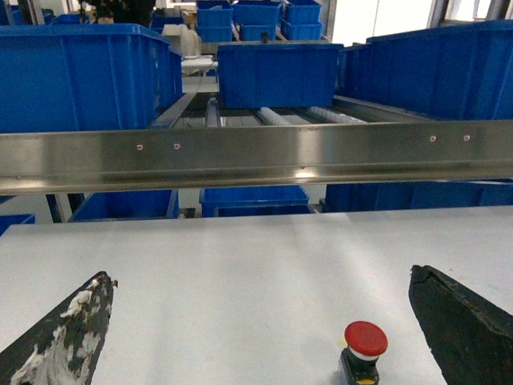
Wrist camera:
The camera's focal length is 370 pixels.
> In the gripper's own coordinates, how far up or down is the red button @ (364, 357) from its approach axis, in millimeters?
The gripper should go 218 millimeters down.
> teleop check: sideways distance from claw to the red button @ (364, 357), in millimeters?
It comes to 110 millimeters to the right.
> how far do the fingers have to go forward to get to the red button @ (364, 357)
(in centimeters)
13.3 centimeters in the pointing direction.
